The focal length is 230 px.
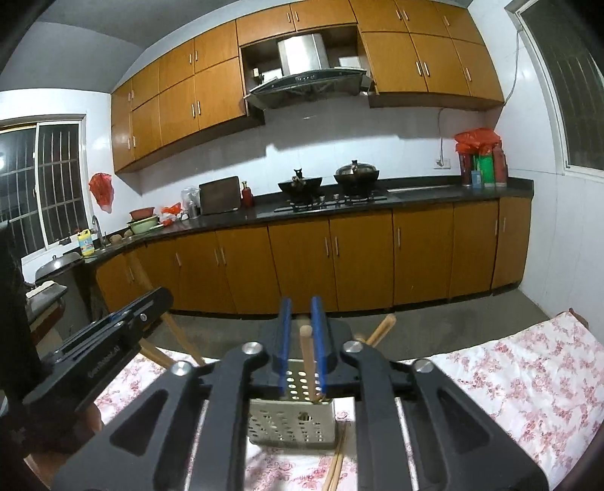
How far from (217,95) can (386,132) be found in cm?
137.1

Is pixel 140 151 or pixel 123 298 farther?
pixel 140 151

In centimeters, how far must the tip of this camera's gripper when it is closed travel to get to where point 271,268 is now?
141.5

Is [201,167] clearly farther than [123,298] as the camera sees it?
Yes

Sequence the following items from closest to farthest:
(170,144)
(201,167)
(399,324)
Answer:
(399,324) < (170,144) < (201,167)

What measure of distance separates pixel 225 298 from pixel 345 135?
160.8 cm

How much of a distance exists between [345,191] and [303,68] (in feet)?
3.22

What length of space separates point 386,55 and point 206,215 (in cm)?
200.5

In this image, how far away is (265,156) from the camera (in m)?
1.88

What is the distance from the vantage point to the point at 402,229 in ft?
4.27

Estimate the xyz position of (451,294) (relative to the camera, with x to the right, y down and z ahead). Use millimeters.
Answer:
(1068, 336, 1363)

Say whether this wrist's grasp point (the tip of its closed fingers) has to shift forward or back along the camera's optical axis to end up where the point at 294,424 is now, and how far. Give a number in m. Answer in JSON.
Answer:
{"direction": "forward", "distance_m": 0.084}

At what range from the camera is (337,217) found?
1353 millimetres

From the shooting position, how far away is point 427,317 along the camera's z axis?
1.34m

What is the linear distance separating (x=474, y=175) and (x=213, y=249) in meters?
2.04

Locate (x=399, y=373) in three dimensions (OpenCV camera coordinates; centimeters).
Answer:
(3.1, 4.0, 6.1)

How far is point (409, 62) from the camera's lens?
3.638 feet

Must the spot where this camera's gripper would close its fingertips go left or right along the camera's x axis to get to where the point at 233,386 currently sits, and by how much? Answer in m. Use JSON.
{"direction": "left", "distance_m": 0.020}

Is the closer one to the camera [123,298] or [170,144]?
[123,298]

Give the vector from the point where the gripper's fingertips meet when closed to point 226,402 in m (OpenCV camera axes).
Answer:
(-0.020, 0.003, -0.082)

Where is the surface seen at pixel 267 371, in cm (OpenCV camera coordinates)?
(-1.0, 3.9, 6.4)

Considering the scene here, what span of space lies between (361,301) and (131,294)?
5.772ft

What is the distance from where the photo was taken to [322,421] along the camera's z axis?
207 millimetres

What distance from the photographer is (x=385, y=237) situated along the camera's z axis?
133.5 centimetres

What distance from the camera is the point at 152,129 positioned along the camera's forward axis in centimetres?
157.0

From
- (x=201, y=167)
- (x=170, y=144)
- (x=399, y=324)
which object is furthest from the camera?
(x=201, y=167)

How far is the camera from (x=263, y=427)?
226 millimetres
